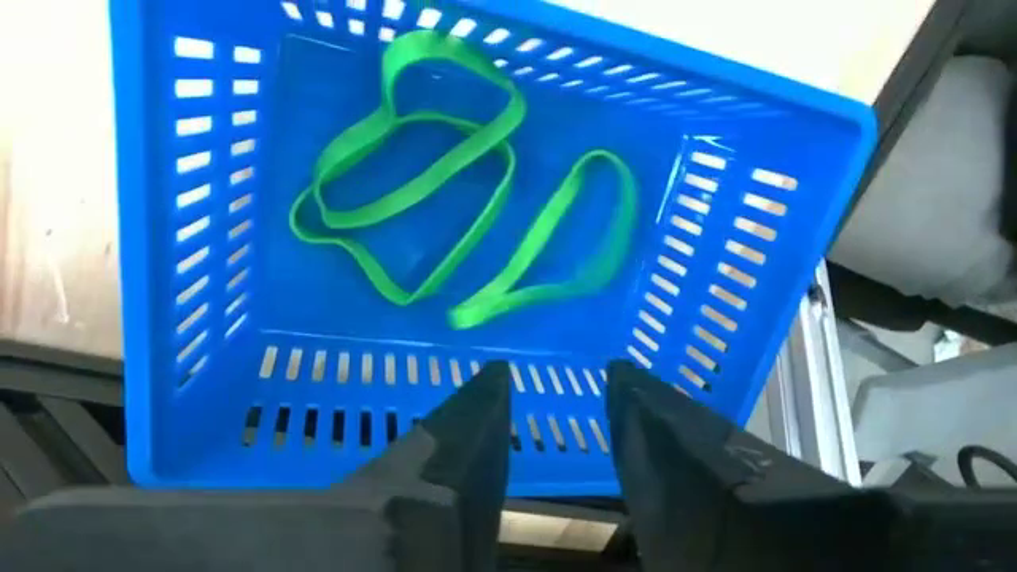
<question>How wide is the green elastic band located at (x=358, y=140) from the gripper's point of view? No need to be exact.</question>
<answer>Roughly 5 cm</answer>
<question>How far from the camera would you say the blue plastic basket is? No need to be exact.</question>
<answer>Roughly 15 cm</answer>
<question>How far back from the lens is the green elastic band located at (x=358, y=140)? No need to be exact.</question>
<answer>Roughly 14 cm</answer>
